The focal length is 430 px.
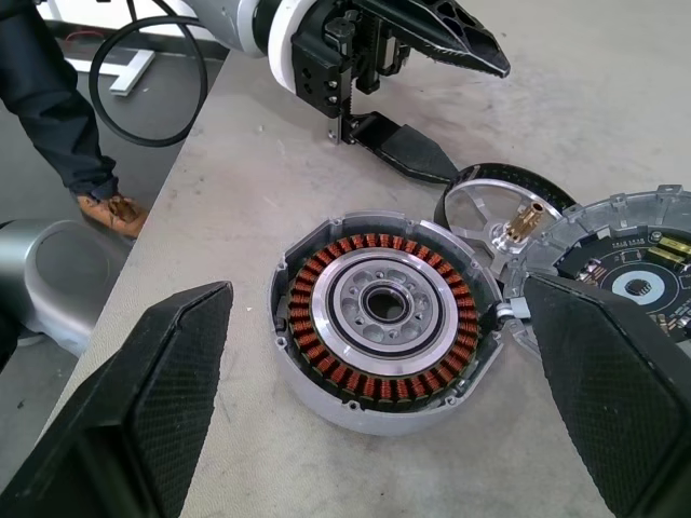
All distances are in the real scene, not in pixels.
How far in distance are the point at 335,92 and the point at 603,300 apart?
0.180m

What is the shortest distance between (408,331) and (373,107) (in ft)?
0.636

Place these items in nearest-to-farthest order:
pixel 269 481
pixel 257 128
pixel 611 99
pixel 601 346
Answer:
pixel 601 346 → pixel 269 481 → pixel 257 128 → pixel 611 99

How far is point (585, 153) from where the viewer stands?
0.944 feet

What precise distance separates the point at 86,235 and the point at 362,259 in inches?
10.74

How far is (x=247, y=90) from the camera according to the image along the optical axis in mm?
299

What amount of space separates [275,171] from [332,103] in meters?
0.054

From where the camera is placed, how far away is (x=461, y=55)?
0.172 m

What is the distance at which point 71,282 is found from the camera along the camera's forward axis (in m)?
0.324

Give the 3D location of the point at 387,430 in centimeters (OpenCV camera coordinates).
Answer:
(1.6, 6.1, 15.1)

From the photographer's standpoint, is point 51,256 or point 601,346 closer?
point 601,346

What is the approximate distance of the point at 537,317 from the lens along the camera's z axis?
94mm

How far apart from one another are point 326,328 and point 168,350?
98mm

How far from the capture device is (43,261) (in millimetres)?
304

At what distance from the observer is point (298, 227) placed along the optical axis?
0.229 metres

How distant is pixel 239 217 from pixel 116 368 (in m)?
0.174

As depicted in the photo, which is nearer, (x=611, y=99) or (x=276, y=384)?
(x=276, y=384)

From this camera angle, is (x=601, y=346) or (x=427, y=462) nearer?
(x=601, y=346)

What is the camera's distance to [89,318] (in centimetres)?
33.3

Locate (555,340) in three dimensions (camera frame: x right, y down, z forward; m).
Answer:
(0.044, 0.017, 0.087)

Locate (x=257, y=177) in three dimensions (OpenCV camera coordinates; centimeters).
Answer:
(-5.0, -4.9, 25.1)

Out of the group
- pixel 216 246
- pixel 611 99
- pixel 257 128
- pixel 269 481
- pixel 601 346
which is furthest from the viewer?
pixel 611 99

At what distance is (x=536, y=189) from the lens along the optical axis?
237 mm
